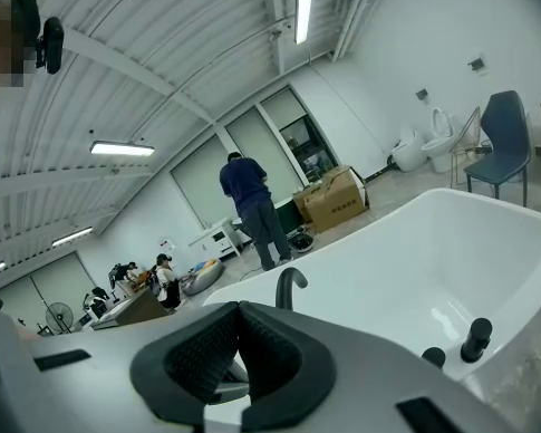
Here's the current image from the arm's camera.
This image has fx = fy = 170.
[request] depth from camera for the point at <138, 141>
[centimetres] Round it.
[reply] 222 cm
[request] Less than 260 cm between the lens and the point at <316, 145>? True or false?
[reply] false
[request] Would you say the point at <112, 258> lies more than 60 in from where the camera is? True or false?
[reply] true
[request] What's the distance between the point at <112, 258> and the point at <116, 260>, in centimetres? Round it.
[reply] 17 cm
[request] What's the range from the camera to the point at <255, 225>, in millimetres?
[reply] 1800 mm
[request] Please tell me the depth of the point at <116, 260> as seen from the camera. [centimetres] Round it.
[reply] 386 cm
